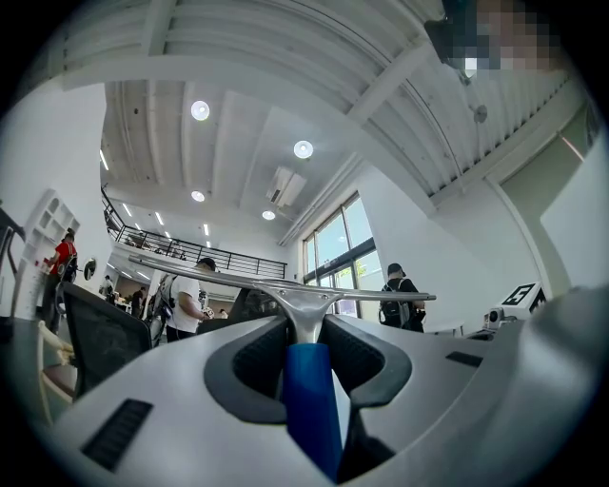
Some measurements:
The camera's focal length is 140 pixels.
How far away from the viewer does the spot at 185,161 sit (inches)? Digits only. 151.4
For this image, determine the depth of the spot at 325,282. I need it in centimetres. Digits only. 452.4
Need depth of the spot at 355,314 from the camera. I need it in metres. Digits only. 3.194
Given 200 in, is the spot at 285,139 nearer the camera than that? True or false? True.
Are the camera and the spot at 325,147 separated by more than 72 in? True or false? True.
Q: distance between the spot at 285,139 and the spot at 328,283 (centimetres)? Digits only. 464.5
